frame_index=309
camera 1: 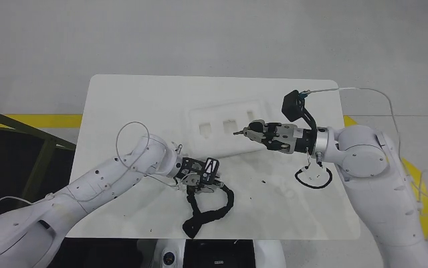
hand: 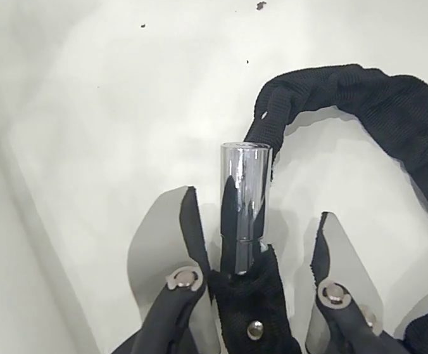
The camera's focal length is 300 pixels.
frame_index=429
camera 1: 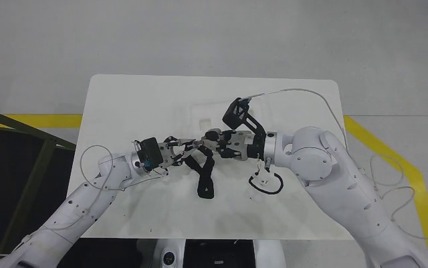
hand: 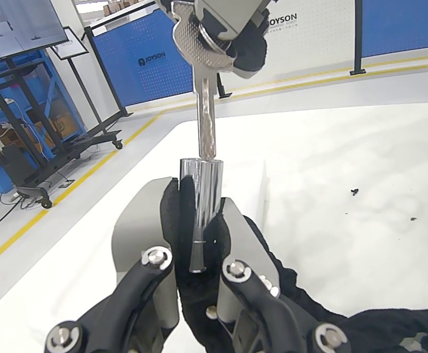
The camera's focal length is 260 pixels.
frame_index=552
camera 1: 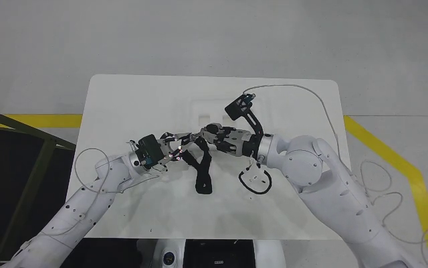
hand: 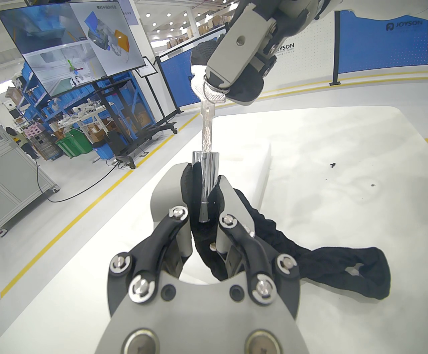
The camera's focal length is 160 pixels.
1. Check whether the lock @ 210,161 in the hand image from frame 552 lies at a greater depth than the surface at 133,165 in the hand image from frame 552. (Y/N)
N
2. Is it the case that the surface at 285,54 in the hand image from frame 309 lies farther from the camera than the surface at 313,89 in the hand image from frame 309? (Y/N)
Y
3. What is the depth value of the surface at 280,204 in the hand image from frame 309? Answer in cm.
14.8 centimetres
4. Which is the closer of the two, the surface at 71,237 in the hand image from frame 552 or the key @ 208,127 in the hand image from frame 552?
the key @ 208,127 in the hand image from frame 552
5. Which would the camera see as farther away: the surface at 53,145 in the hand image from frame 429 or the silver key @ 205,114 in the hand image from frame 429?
the surface at 53,145 in the hand image from frame 429
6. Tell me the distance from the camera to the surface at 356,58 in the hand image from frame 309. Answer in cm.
17.3 centimetres
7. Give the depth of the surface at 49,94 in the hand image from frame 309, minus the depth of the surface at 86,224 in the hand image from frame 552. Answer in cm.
-125.0 centimetres
